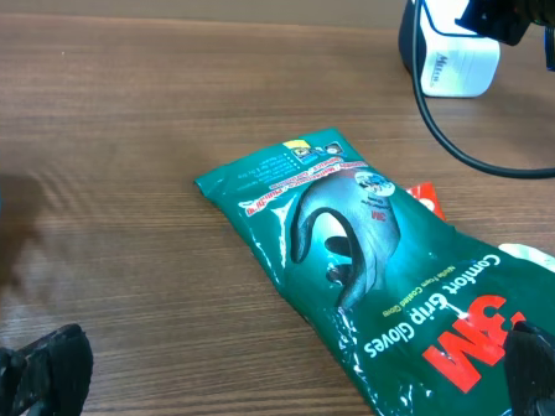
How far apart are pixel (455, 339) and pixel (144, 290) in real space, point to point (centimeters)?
18.6 centimeters
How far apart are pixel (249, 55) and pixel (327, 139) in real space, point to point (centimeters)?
21.0 centimeters
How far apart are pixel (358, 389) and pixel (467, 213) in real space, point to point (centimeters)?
18.7 centimeters
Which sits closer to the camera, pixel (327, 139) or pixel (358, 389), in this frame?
Pixel (358, 389)
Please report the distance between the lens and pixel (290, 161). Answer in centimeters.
31.9 centimeters
